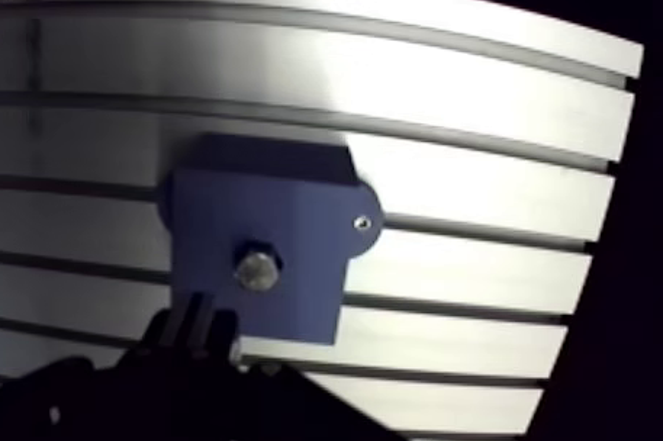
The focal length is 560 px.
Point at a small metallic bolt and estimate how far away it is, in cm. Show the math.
Position in the image: (258, 270)
Edge pixels: (236, 264), (278, 278)
Size in pixels = sqrt((278 - 236)**2 + (278 - 264)**2) = 44 px
Physical size ~ 1.7 cm
Depth = focal length * physical size / size in pixels = 560 * 1.7 / 44 = 21.6 cm
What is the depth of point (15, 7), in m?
0.254
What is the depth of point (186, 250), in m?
0.228
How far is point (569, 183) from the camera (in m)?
0.283
